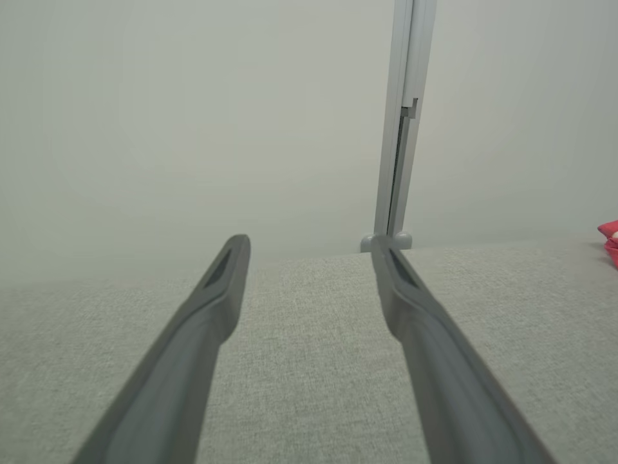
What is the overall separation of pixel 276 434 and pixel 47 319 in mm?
218

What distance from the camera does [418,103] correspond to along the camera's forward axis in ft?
1.770

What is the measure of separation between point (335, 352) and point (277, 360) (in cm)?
3.8

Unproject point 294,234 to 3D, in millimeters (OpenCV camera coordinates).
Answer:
(-27, 4, 622)

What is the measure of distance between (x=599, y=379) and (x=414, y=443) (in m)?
0.125

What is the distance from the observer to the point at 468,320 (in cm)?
22.8

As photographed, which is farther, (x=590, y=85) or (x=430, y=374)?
(x=590, y=85)

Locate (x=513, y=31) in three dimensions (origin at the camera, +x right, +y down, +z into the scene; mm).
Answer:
(350, -344, 501)

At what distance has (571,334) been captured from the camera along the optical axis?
0.210 meters

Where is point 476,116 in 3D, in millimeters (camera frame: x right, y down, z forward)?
(312, -214, 561)

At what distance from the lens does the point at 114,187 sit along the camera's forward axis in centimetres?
54.0

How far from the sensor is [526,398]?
0.552 feet

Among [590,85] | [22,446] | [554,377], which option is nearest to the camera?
[22,446]

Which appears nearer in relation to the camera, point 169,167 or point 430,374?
point 430,374

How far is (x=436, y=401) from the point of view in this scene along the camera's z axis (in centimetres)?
6.1

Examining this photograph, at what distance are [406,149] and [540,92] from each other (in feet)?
0.900

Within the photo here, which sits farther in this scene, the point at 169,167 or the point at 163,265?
the point at 163,265

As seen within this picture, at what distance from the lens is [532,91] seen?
55.1 cm

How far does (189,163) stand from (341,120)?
0.270 m

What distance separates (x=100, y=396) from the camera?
182 mm

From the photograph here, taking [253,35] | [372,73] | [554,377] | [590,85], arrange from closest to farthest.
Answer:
[554,377], [253,35], [372,73], [590,85]

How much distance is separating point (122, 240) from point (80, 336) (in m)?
0.400

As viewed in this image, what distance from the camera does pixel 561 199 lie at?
2.188 ft
